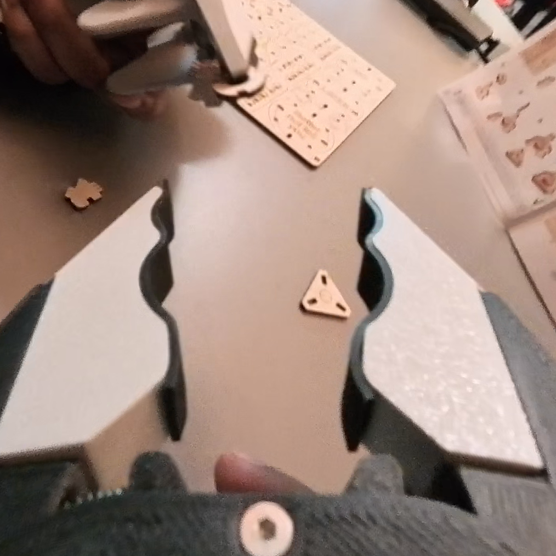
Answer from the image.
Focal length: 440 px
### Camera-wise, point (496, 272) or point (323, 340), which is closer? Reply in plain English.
point (323, 340)

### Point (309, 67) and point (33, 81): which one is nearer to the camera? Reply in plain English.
Point (33, 81) is closest.

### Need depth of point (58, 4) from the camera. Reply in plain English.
Estimated at 178 mm.

